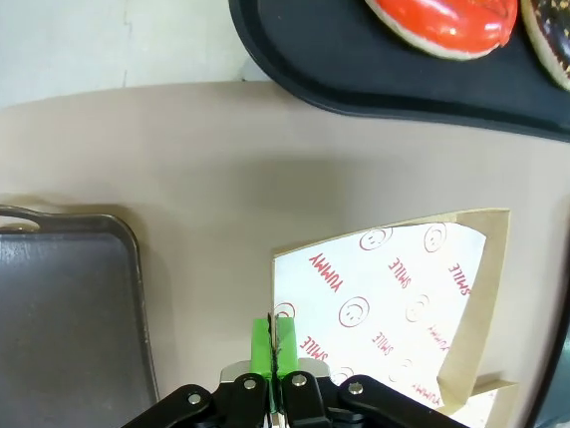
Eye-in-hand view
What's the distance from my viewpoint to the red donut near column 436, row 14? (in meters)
0.246 meters

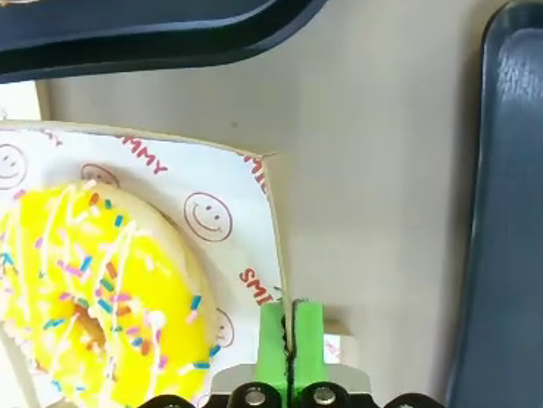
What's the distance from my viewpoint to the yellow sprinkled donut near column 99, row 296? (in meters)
0.156 meters

